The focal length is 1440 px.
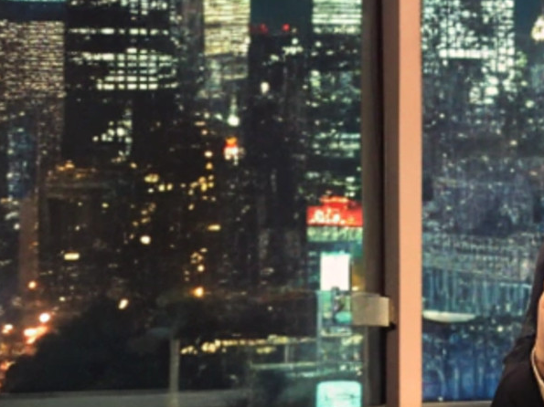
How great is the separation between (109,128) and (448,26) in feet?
3.15

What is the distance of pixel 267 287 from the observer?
3.88 m

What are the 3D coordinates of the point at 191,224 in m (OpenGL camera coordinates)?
(-0.21, -0.05, -3.81)

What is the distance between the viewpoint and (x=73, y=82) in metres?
3.76

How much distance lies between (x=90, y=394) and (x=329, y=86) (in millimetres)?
1014

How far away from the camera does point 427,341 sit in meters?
3.96

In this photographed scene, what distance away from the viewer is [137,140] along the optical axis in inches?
149

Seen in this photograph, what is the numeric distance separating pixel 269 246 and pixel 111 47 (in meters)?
0.66

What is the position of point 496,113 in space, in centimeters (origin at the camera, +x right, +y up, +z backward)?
(62, 25, -395)

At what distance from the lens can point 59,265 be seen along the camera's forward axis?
3.77m

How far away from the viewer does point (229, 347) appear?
388cm

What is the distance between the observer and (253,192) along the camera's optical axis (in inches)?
152

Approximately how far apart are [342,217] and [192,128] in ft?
1.56

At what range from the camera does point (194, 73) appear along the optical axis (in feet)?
12.5

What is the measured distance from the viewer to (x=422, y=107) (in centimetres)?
392

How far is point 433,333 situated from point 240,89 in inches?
33.5

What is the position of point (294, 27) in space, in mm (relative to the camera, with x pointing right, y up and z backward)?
(61, 471, -3864)

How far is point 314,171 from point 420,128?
12.1 inches
